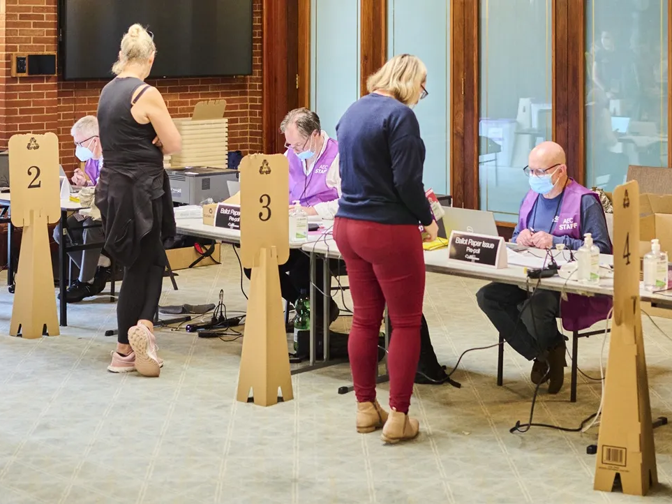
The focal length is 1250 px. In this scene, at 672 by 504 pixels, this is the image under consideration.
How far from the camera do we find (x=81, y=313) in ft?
23.6

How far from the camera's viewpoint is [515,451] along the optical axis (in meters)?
4.50

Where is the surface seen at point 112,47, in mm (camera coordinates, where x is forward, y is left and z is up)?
(9257, 1632, 1495)

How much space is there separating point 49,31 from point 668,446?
236 inches

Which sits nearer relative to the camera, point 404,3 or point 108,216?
point 108,216

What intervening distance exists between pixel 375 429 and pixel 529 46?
4684mm

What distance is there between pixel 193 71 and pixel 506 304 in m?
5.24

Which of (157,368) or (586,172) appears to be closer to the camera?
(157,368)

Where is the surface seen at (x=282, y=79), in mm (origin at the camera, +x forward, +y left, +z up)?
(10335, 433, 1412)

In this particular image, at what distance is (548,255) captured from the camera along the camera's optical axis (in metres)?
5.02

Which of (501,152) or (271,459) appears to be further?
(501,152)

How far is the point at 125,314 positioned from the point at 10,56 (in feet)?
12.4

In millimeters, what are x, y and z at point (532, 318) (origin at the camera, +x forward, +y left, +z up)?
(5120, -809, -274)

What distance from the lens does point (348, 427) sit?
4848mm

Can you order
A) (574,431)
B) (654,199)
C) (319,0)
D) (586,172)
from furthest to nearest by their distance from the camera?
(319,0)
(586,172)
(654,199)
(574,431)

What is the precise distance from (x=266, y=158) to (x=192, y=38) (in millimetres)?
4946

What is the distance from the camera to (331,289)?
621 cm

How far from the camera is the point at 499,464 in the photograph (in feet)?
14.3

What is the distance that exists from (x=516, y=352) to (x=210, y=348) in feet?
5.02

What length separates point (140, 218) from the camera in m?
5.53

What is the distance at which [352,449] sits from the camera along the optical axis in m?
4.55

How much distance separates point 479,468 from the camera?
170 inches

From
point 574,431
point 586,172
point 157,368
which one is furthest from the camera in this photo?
point 586,172
